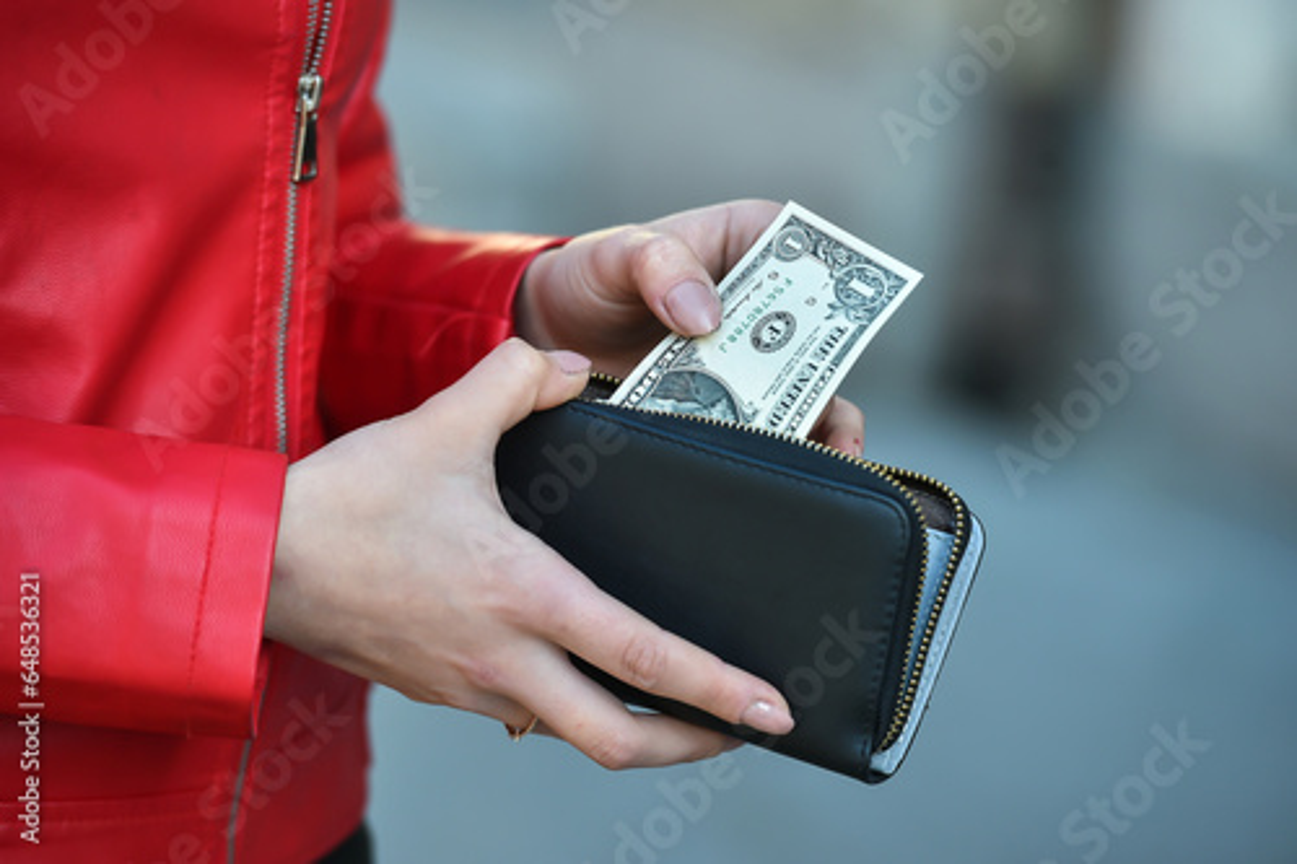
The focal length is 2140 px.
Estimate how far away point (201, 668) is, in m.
0.599
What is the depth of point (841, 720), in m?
0.656
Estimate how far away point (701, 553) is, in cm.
65.2
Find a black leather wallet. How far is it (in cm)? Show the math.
Position in the image: (761, 561)
Endpoints: (512, 432), (942, 660)
Apparent size = sqrt((942 - 512)**2 + (660 - 432)**2) = 487 px
True size ~ 14.9 cm
Distance = focal length * true size / apparent size = 2140 * 14.9 / 487 = 65.5 cm
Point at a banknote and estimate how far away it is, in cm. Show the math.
Position in the image: (779, 330)
Endpoints: (631, 406), (883, 252)
Apparent size = sqrt((883 - 631)**2 + (406 - 252)**2) = 295 px
True size ~ 10.3 cm
Distance = focal length * true size / apparent size = 2140 * 10.3 / 295 = 74.7 cm
